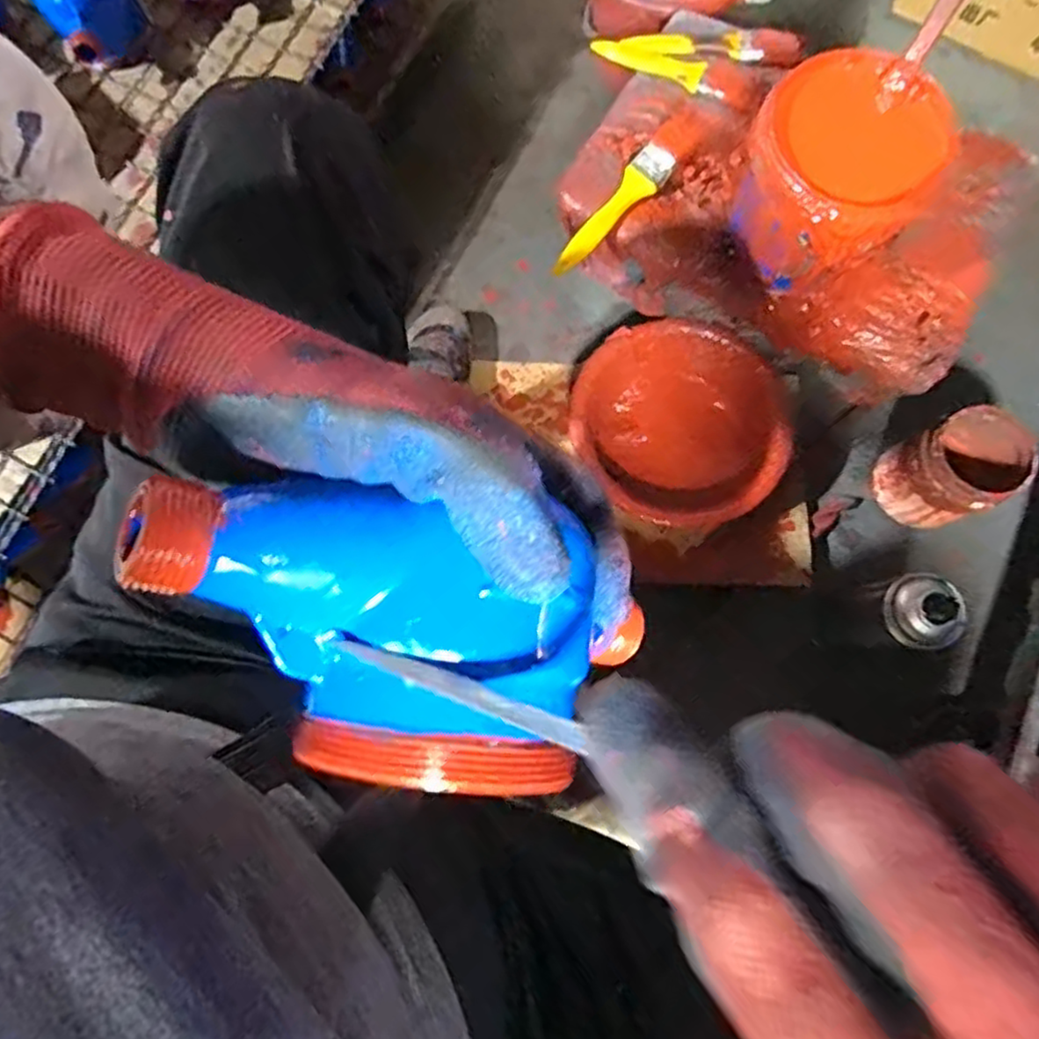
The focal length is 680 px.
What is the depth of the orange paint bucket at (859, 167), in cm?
56.5
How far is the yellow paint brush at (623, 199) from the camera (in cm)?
63.7
